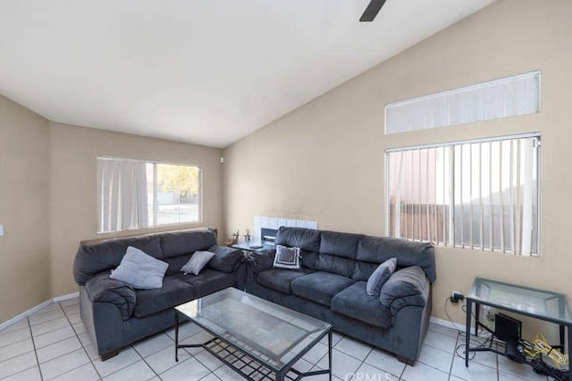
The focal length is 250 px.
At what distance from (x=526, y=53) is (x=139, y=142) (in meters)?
5.14

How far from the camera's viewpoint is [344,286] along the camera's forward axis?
2.74 meters

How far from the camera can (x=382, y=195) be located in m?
3.24

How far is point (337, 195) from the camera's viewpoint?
3.67 m

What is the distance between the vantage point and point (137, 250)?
2.92 metres

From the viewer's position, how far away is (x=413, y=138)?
303cm

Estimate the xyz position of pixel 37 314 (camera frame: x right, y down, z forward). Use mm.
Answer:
(-3021, 1514, 3088)

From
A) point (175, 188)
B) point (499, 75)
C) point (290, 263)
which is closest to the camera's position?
point (499, 75)

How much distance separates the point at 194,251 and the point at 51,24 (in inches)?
107

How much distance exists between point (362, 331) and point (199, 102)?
3.37 meters

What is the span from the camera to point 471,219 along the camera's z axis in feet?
8.94

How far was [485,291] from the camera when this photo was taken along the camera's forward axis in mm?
2266

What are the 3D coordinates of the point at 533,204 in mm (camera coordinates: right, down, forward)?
(2375, 132, 2389)

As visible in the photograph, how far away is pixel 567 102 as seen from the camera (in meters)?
2.18

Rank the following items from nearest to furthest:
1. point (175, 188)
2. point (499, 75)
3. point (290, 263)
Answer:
point (499, 75), point (290, 263), point (175, 188)

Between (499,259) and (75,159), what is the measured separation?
540cm

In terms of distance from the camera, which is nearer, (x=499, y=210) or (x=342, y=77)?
(x=499, y=210)

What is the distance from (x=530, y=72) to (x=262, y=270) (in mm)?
3518

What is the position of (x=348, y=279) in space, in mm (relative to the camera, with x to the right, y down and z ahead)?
(746, 1056, 2980)

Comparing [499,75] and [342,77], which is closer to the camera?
[499,75]

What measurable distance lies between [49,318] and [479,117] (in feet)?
17.6

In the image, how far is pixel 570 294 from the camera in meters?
2.18

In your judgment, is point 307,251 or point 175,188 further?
point 175,188
